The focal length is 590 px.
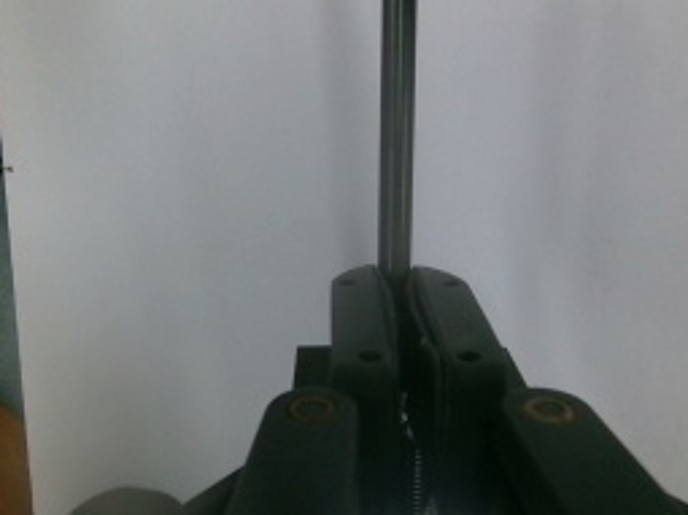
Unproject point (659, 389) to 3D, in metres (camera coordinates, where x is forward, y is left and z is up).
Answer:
(0.157, -0.085, -0.036)

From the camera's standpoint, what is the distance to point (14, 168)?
18.8 cm

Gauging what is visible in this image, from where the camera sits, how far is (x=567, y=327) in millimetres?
162

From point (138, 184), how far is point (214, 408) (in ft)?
0.238

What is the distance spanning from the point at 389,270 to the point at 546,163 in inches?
3.31

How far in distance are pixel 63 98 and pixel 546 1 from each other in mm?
150

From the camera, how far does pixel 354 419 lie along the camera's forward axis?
6.6 cm

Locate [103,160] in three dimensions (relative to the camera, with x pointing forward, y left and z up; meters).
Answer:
(0.184, 0.075, 0.030)

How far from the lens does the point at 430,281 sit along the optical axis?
94 millimetres

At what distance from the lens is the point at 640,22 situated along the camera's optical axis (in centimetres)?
16.5

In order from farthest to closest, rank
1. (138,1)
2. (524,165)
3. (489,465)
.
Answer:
(138,1), (524,165), (489,465)

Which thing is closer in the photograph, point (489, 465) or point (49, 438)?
point (489, 465)

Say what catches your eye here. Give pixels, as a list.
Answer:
- stick (395, 106)

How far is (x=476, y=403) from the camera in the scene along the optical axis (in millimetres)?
72

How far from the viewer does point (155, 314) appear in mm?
178

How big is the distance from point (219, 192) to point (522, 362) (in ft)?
0.332

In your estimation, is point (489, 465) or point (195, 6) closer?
point (489, 465)

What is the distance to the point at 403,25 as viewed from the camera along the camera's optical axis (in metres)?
0.099
